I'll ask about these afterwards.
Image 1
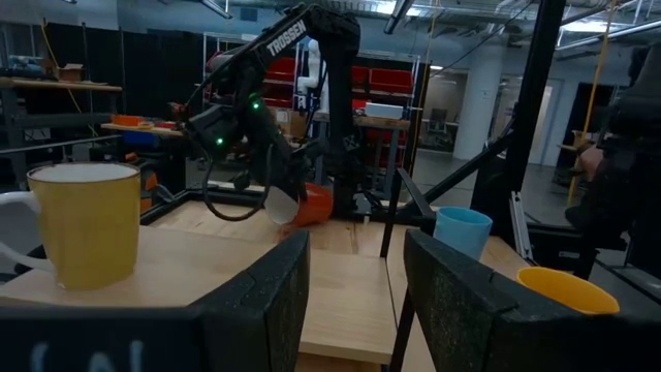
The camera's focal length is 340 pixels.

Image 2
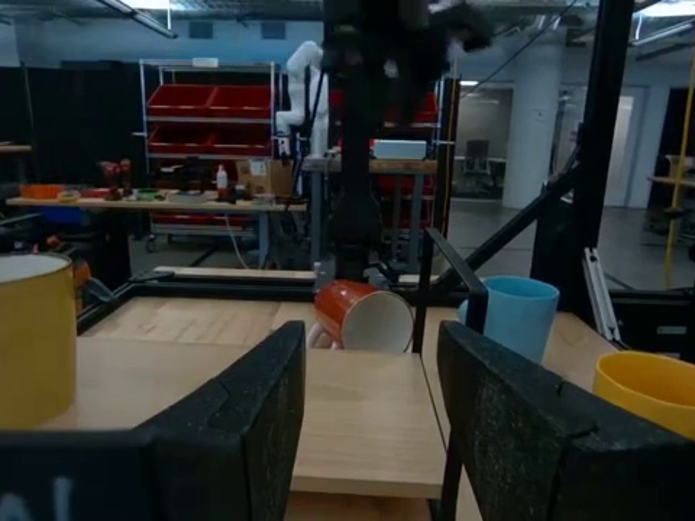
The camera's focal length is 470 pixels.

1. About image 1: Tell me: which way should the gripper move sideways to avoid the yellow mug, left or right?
Right.
